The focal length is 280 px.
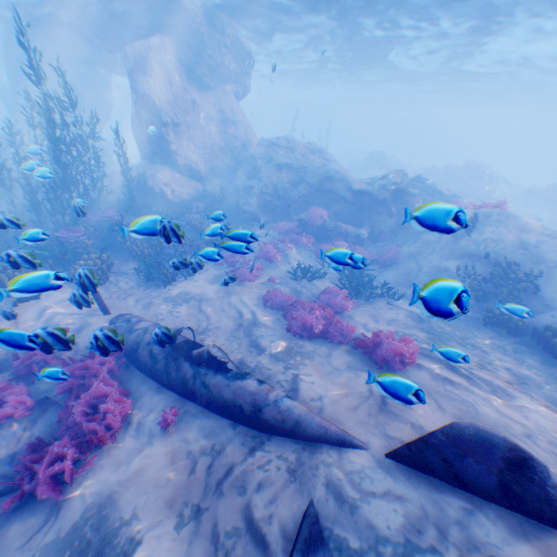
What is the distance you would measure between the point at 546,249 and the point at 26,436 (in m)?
16.7

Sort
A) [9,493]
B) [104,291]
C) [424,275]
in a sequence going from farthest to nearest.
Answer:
[424,275] → [104,291] → [9,493]

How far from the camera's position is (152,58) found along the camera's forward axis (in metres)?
17.0

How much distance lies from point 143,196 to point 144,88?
6.11 metres

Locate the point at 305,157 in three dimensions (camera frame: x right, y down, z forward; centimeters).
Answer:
(188, -826, 1908)

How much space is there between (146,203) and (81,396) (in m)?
14.1

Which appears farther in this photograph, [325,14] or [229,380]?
[325,14]

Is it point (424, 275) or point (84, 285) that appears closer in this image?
point (84, 285)

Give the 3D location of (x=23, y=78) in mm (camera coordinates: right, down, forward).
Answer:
(-24506, -19162, 26719)

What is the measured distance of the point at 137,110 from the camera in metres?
17.4

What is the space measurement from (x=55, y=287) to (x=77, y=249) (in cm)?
967

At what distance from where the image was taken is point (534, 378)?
6688 millimetres

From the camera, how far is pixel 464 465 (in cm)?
346

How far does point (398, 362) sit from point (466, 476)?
3.26 metres

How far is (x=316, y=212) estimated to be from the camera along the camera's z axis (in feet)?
49.9

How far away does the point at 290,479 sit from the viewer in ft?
13.3

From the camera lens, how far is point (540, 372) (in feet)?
22.8

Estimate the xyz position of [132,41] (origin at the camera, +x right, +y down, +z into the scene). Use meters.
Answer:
(-9.72, -15.82, 18.58)

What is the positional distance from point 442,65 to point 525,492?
3596cm

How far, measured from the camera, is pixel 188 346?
7.39 m

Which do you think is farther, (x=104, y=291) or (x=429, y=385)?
(x=104, y=291)

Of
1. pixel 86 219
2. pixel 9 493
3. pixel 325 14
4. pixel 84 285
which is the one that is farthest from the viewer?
pixel 325 14

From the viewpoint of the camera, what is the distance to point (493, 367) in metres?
6.93
